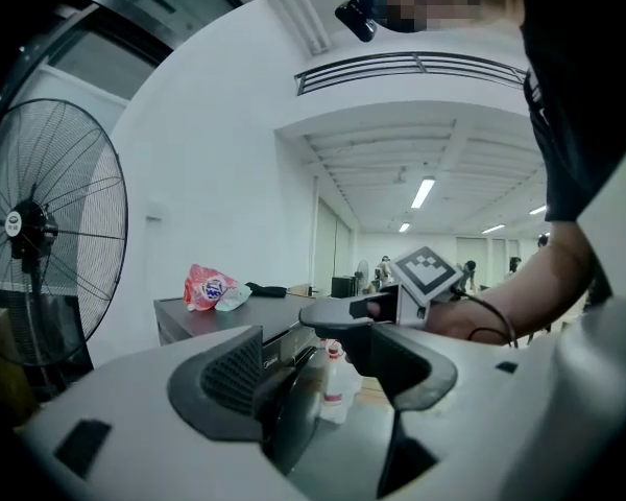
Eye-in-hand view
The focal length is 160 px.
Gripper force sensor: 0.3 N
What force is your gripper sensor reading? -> 0.3 N
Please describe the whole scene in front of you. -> I see a bright indoor space with white walls, long ceiling lights and a black railing up above. A large fan stands on the left, and a red and white plastic packet rests on a dark surface near the middle. A person's arm reaches in from the right beside a device with a black and white marker, and more people are visible in the background.
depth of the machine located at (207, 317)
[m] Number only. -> 0.421
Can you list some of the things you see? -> Fan, plastic packet, bottle, dark cabinet, railing, ceiling lights, people
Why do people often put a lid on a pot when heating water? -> A lid keeps the heat in, so the water boils faster.
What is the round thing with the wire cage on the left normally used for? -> Moving air to cool people
